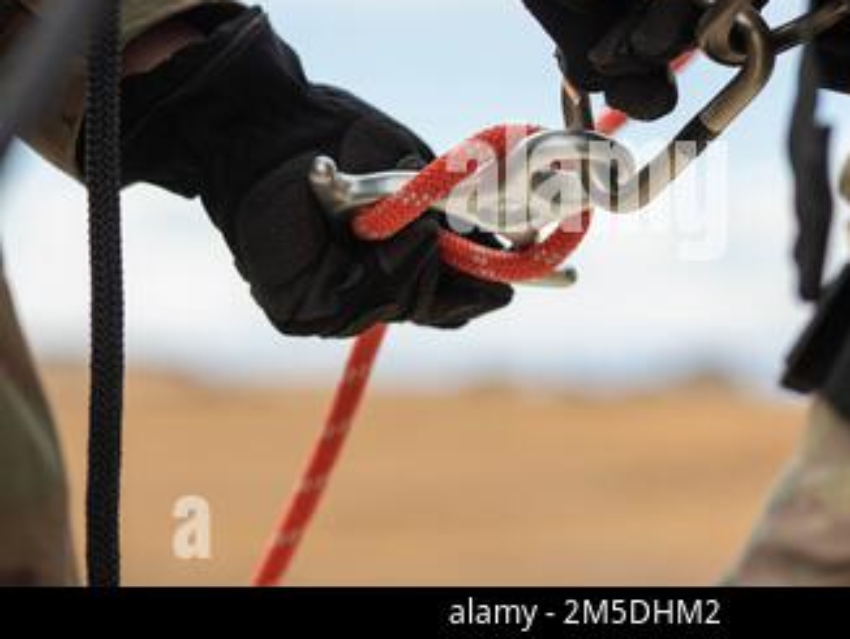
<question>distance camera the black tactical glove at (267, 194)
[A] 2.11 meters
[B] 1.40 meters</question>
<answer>B</answer>
